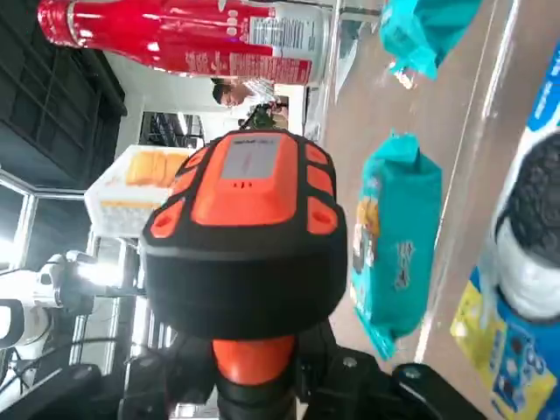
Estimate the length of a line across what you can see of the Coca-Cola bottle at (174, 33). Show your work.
Physical span ≈ 18.5 cm
Edge pixels: (39, 21), (325, 47)
Apparent span = √((325 - 39)² + (47 - 21)²) = 287 px
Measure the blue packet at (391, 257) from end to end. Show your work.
Physical span ≈ 12.1 cm
Edge pixels: (378, 351), (410, 134)
Apparent span = √((410 - 378)² + (351 - 134)²) = 219 px
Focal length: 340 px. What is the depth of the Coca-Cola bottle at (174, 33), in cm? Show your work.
Distance from the camera = focal length × physical span / apparent span = 340 × 18.5 / 287 = 21.9 cm
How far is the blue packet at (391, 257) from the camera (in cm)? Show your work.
Distance from the camera = focal length × physical span / apparent span = 340 × 12.1 / 219 = 18.8 cm
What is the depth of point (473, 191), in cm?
18.5
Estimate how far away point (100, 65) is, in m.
4.832
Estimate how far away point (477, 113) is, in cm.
19.4
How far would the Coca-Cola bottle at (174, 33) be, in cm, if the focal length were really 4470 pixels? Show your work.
Distance from the camera = focal length × physical span / apparent span = 4470 × 18.5 / 287 = 288.1 cm
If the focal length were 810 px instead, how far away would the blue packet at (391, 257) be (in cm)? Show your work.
Distance from the camera = focal length × physical span / apparent span = 810 × 12.1 / 219 = 44.8 cm
